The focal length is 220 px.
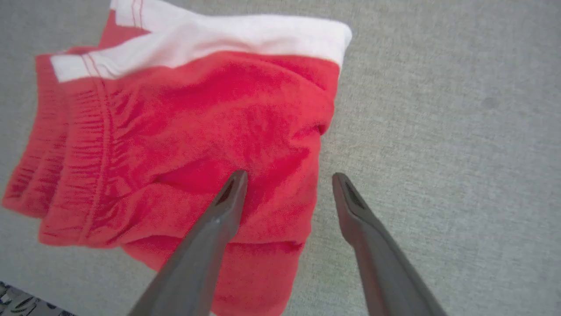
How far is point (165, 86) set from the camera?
111 millimetres

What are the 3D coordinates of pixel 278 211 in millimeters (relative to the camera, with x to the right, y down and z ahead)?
(-1, 26, 105)

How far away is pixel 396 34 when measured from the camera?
0.429 ft

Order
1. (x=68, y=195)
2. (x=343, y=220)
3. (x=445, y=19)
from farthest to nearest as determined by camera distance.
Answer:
1. (x=445, y=19)
2. (x=68, y=195)
3. (x=343, y=220)

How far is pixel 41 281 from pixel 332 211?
0.713ft

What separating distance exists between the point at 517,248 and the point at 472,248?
2.8 cm

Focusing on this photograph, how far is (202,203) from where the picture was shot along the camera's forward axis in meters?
0.11

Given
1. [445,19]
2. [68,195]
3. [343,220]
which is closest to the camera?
[343,220]

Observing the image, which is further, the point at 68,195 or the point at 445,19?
the point at 445,19

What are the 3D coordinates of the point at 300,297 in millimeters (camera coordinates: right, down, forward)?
(12, 83, 128)

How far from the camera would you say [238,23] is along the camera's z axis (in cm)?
11.0

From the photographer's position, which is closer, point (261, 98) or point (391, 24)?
point (261, 98)

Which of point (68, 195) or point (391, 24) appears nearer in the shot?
point (68, 195)

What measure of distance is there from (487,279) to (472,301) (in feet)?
0.05

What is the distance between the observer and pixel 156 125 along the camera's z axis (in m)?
0.11

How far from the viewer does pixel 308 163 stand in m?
0.10

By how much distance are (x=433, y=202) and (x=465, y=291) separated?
5.6 centimetres

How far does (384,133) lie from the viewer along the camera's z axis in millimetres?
127

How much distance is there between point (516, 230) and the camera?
120mm

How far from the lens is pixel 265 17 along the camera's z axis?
0.11 m

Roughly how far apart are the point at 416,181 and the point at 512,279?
0.269 feet

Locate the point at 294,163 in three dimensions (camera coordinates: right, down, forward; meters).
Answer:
(0.007, 0.003, 0.105)

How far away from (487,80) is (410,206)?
0.09 meters
